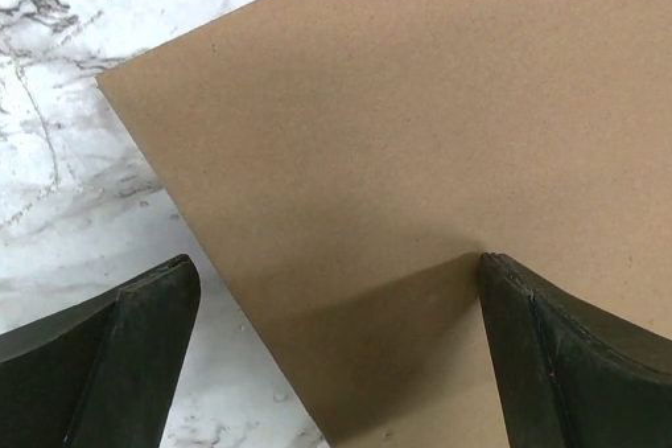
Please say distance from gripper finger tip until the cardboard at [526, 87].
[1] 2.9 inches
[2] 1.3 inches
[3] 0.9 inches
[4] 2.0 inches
[1] 2.9 inches
